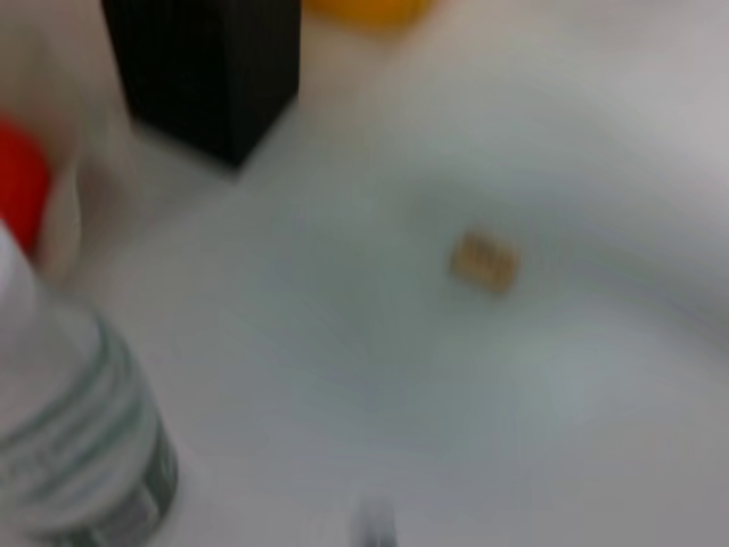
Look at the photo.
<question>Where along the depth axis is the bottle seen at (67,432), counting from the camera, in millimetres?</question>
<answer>198 millimetres.</answer>
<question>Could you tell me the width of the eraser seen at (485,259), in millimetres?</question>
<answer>35 millimetres.</answer>
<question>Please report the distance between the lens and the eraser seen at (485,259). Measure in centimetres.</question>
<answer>36.1 centimetres.</answer>
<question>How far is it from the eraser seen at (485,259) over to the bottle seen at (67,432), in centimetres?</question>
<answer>22.7 centimetres.</answer>
